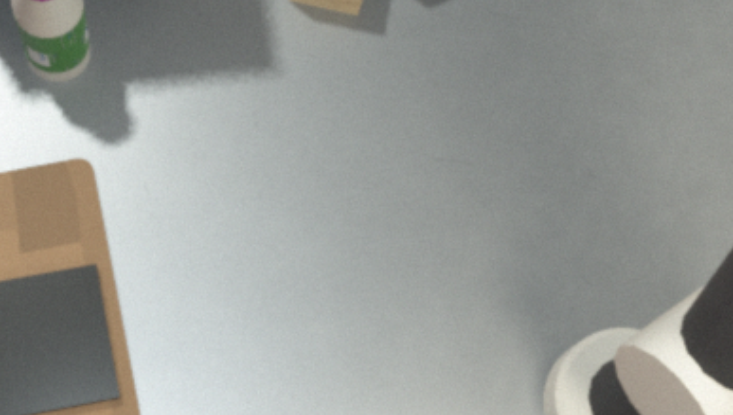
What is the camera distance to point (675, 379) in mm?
653

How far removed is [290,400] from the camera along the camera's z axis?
820 millimetres

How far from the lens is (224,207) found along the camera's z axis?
854 millimetres

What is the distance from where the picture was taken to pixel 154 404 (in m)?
0.805

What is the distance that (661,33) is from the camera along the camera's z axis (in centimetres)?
94.4

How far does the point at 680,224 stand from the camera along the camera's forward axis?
89.9cm

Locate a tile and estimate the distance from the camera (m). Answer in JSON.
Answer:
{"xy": [38, 343], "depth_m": 0.796}

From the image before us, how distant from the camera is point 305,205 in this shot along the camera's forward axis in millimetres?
863

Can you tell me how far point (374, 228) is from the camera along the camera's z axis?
0.865 metres
